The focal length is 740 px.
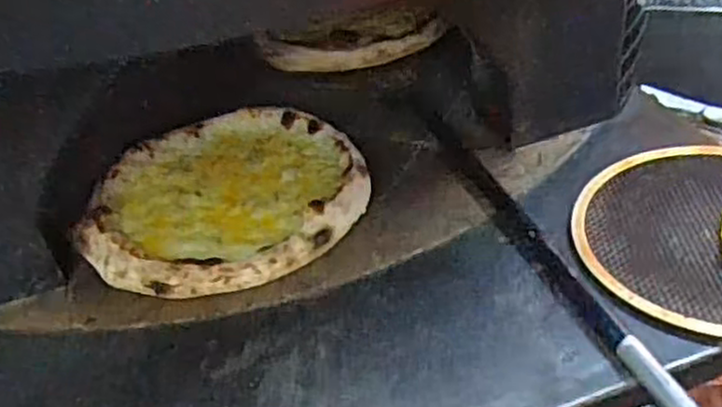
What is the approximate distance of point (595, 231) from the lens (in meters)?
0.645

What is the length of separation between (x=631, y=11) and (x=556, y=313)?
0.370 metres

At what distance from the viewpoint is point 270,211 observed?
72.1cm

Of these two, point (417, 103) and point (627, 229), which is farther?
point (417, 103)

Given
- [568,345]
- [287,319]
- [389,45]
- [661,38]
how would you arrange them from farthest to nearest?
[661,38] > [389,45] > [287,319] > [568,345]

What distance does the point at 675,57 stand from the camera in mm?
1473

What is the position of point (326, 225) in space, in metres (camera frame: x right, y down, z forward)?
(-0.031, 0.020, 0.669)

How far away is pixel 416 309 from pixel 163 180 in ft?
1.056

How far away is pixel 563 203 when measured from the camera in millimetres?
682

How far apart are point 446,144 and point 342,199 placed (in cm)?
15.1

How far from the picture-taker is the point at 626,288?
58.0cm

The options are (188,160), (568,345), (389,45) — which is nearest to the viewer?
(568,345)

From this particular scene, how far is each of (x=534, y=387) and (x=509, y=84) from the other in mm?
316

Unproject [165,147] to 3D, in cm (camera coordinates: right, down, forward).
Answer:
(-21.7, -6.2, 82.7)

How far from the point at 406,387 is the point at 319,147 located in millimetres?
325

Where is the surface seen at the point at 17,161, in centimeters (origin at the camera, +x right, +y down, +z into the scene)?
(-28.6, -3.5, 61.9)

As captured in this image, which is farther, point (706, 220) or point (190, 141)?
point (190, 141)

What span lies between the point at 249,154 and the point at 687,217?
438mm

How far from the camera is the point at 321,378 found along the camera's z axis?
0.566m

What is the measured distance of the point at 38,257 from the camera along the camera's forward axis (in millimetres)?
673

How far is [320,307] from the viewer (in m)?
0.622

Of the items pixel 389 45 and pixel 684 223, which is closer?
pixel 684 223

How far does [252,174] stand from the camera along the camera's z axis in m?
0.770
